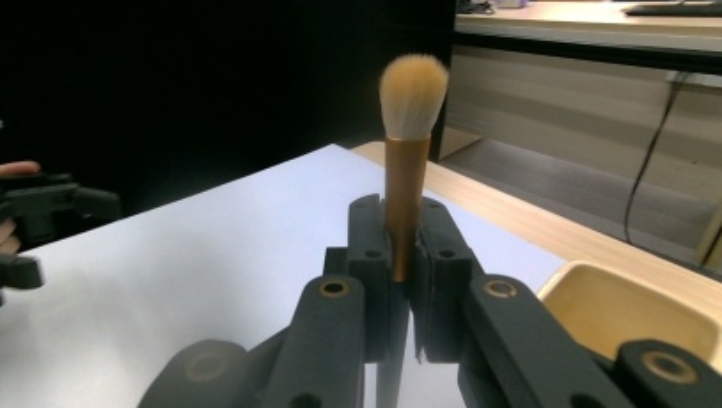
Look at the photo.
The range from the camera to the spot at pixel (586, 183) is 69.1 inches.
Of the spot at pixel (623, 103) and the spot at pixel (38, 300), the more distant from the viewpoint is the spot at pixel (623, 103).
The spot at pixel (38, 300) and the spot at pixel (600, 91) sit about 59.7 inches from each other.
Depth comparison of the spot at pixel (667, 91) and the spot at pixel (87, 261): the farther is the spot at pixel (667, 91).
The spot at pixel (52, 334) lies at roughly 14.2 inches from the camera.
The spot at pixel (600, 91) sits 50.4 inches from the camera.
